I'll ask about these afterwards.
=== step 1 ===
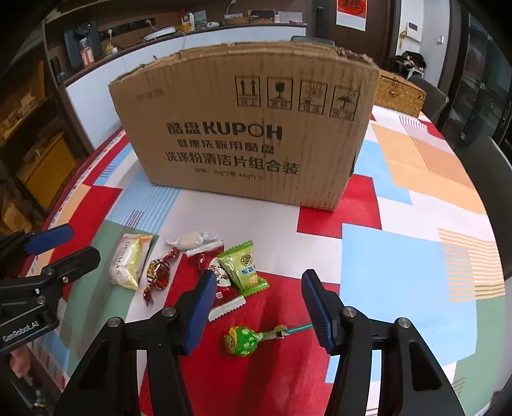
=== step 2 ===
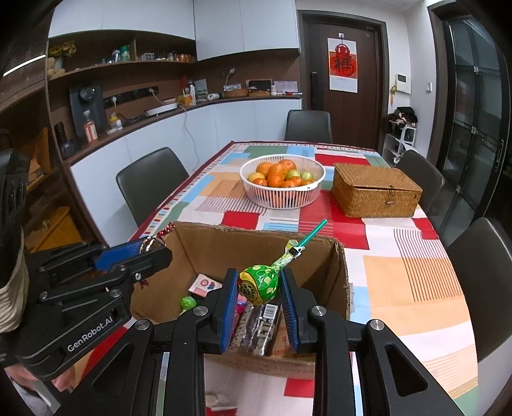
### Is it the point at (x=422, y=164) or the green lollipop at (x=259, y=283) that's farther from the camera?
the point at (x=422, y=164)

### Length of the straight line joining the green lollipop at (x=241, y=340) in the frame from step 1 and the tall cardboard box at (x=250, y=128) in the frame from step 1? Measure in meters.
approx. 0.15 metres

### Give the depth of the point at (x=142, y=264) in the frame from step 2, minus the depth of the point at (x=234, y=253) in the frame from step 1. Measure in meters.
-0.04 metres

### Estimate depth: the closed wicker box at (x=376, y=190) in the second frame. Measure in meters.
approx. 0.43 metres

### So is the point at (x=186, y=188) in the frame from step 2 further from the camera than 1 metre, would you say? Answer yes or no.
no

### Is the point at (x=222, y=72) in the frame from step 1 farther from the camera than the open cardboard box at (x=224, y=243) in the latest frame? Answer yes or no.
no

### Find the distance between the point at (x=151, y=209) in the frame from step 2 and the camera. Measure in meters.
approx. 0.80 metres

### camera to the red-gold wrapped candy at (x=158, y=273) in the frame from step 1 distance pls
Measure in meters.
approx. 0.15 metres

